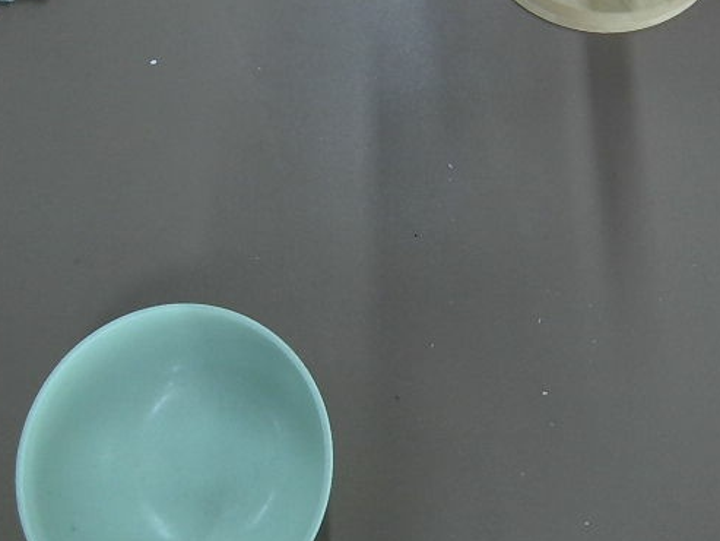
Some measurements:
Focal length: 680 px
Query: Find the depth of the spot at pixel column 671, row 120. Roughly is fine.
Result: I'd estimate 370 mm.
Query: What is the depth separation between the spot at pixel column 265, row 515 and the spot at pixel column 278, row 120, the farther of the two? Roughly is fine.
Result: Approximately 59 mm.
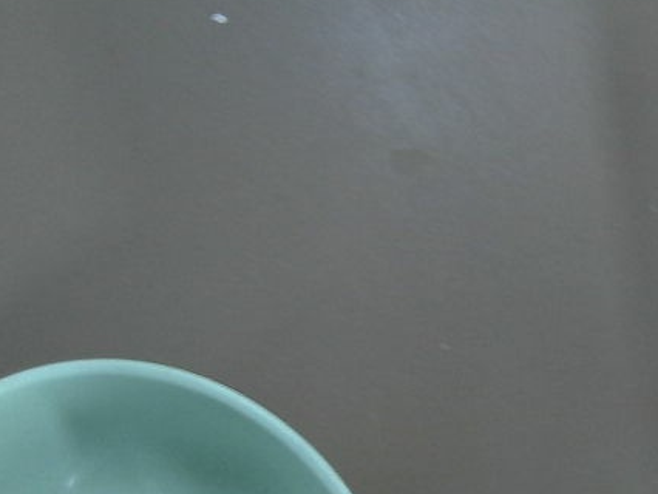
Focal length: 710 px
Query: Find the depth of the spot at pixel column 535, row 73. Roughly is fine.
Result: I'd estimate 243 mm.
